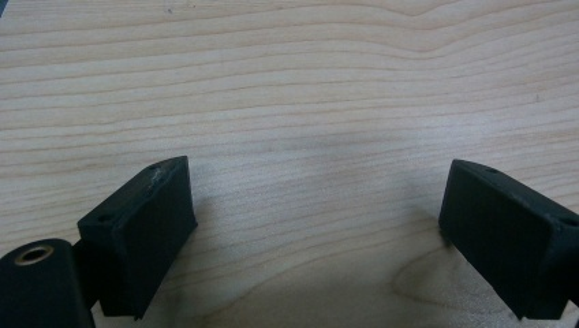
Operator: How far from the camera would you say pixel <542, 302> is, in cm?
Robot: Roughly 6.1 centimeters.
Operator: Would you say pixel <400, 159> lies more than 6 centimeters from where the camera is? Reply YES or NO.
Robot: YES.
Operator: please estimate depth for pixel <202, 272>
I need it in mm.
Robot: Roughly 93 millimeters.
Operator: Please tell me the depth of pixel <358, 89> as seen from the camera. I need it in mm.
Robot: Roughly 125 millimeters.
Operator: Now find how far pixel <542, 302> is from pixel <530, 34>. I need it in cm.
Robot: Roughly 13.4 centimeters.
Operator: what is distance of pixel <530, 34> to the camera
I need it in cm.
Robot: Roughly 13.9 centimeters.
